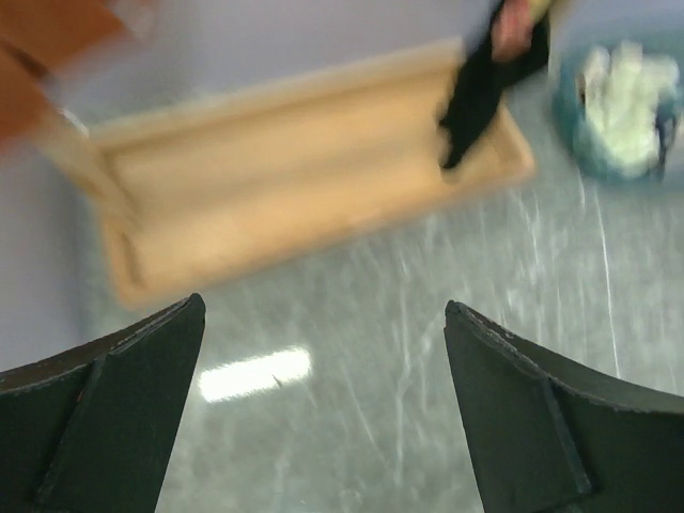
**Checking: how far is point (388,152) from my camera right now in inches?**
24.1 inches.

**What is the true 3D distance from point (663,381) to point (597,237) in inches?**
8.1 inches.

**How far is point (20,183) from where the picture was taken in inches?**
18.3 inches.

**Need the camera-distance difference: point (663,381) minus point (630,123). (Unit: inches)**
-3.3 inches.

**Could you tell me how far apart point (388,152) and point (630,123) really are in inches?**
14.5 inches.

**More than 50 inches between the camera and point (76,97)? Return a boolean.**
False

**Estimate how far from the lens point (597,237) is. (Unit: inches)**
23.8 inches.

